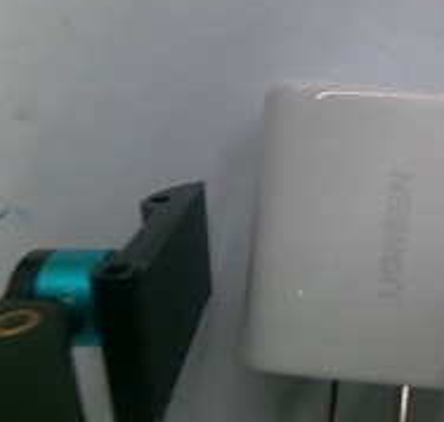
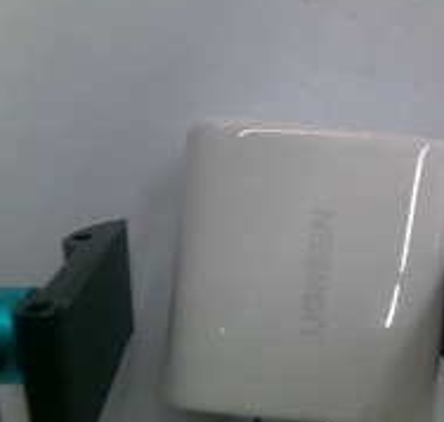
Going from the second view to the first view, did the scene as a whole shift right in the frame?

yes

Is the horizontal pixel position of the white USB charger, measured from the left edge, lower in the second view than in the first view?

yes

